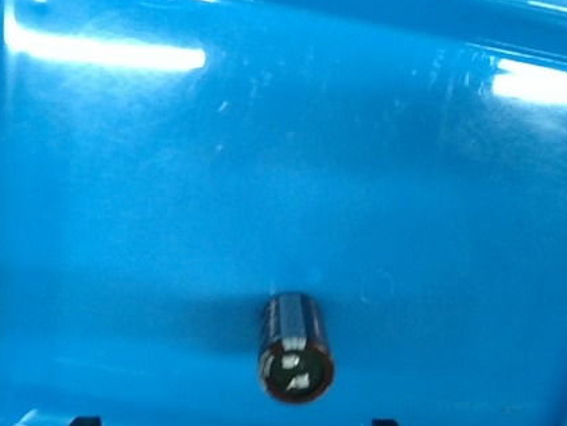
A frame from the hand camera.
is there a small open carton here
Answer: no
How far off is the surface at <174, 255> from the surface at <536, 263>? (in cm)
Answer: 16.6 centimeters
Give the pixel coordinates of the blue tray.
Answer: <103, 197>
